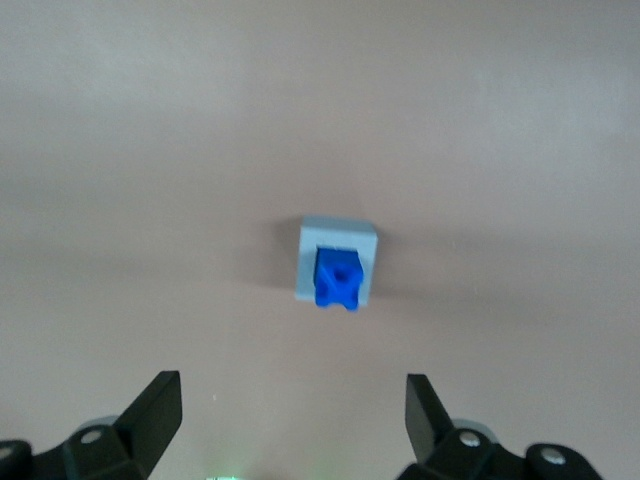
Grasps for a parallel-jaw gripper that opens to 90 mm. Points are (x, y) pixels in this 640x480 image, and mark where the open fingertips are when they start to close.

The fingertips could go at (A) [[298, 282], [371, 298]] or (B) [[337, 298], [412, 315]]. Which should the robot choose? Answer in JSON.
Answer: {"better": "A", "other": "finger_hits_object"}

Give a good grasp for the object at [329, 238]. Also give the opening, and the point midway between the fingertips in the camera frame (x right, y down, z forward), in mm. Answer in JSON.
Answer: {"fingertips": [[297, 302], [374, 298]], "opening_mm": 87, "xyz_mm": [13, 67, 431]}

